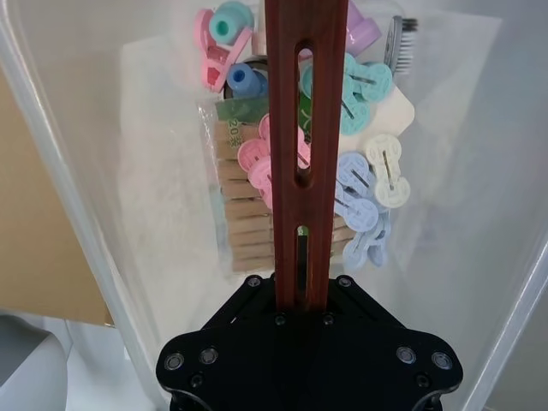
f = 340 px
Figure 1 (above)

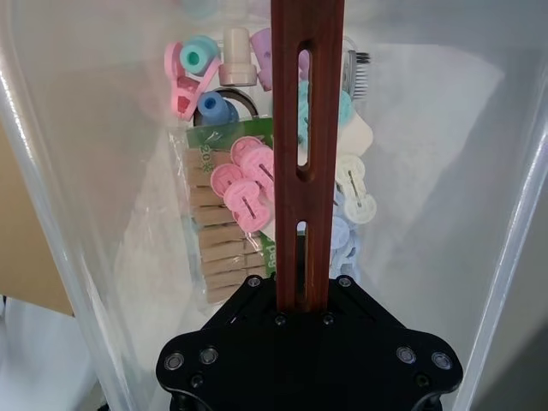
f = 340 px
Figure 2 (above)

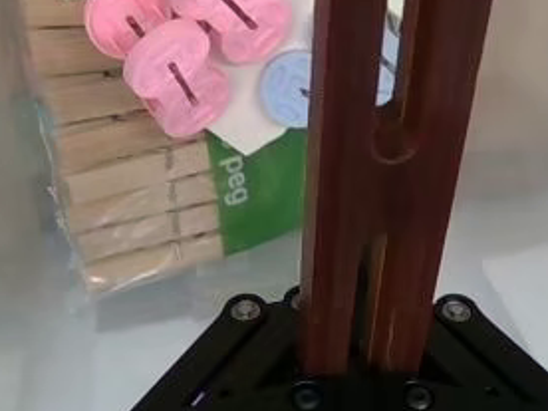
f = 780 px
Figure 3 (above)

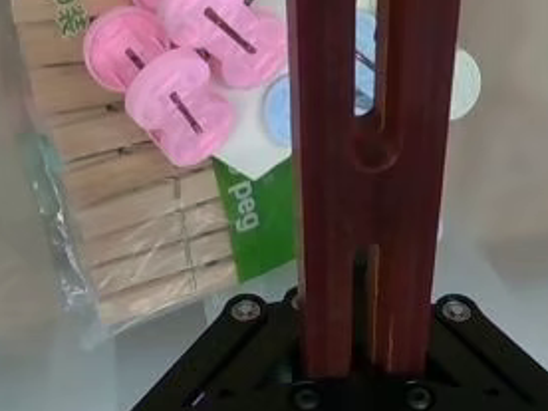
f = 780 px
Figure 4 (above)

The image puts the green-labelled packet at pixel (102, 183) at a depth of 25.3 cm.
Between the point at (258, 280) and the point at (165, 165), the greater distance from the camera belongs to the point at (258, 280).
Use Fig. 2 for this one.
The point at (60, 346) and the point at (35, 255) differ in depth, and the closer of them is the point at (35, 255).
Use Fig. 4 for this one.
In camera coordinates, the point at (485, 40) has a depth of 29.5 cm.
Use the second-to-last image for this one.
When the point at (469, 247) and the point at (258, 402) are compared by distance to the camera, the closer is the point at (258, 402).
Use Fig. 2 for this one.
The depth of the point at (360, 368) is 10.5 cm.
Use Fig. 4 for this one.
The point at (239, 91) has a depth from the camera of 24.0 cm.
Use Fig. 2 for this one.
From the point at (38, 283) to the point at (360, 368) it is 48.0 cm.
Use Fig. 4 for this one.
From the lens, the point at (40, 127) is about 24.6 cm away.
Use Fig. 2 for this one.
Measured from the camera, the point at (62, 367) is 68.9 cm away.
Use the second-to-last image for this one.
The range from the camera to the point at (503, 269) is 43.1 cm.
